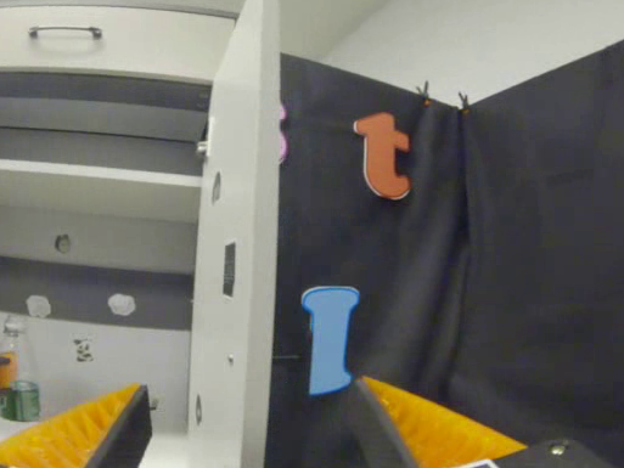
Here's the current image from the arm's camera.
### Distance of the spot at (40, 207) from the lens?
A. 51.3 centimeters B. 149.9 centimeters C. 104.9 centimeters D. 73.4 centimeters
A.

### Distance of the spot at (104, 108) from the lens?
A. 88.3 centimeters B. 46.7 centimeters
B.

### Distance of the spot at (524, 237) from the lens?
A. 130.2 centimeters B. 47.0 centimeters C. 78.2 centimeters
C.

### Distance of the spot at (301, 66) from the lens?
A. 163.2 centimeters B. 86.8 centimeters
B.

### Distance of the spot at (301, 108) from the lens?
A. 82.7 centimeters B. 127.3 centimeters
A.

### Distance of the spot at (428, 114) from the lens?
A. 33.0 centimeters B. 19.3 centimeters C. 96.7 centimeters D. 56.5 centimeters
C.

